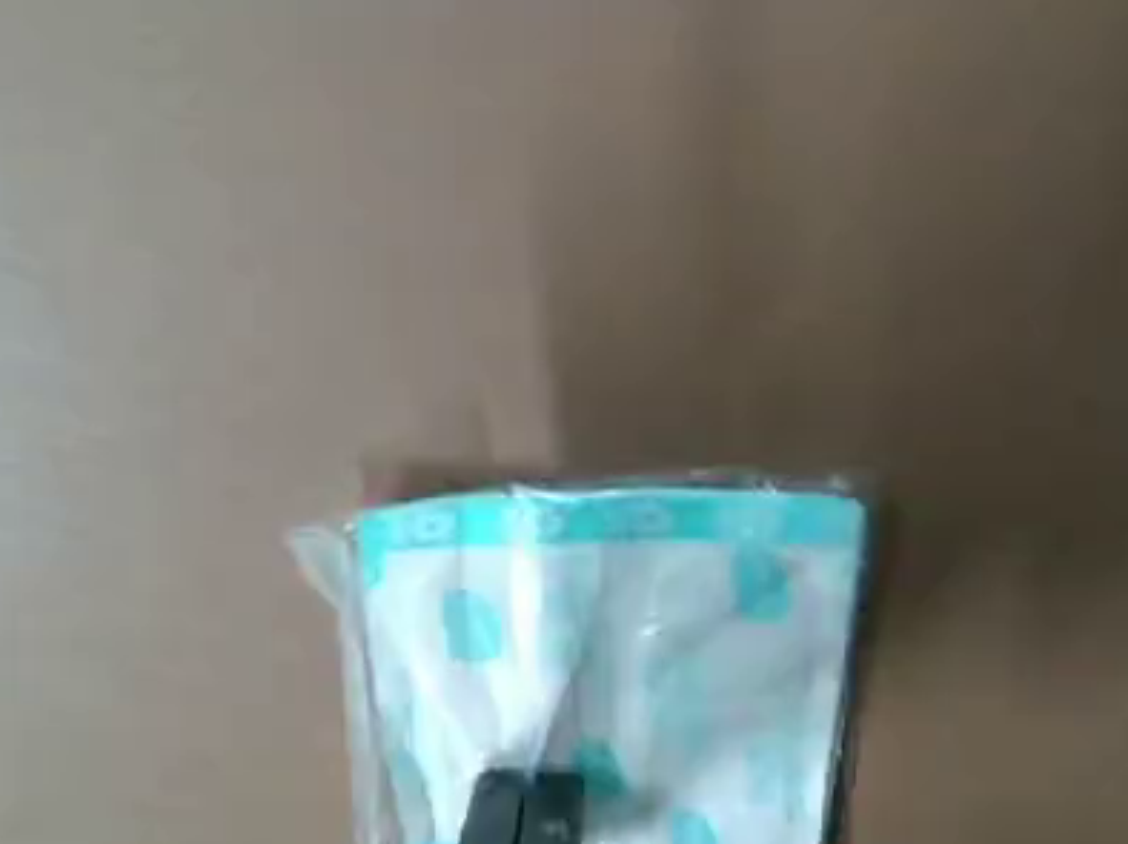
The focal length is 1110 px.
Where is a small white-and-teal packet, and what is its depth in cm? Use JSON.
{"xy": [639, 636], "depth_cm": 14.5}
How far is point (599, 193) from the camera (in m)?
0.122
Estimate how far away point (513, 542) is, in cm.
13.9
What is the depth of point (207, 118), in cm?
11.8
